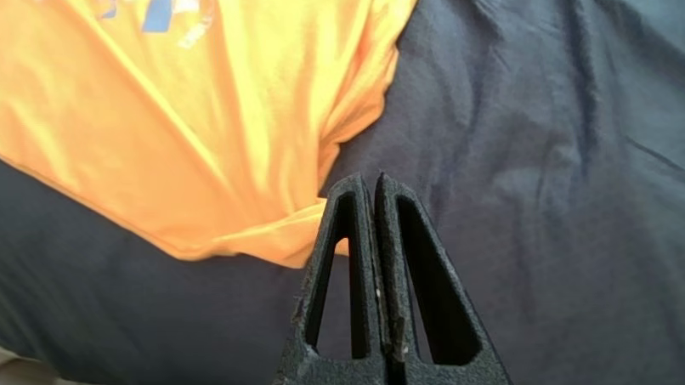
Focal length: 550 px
the point at [138, 361] depth: 45.2 cm.
the point at [218, 297] depth value: 37.3 cm.
depth of the point at [101, 3]: 45.6 cm.
the point at [201, 98] distance to camera: 38.2 cm.
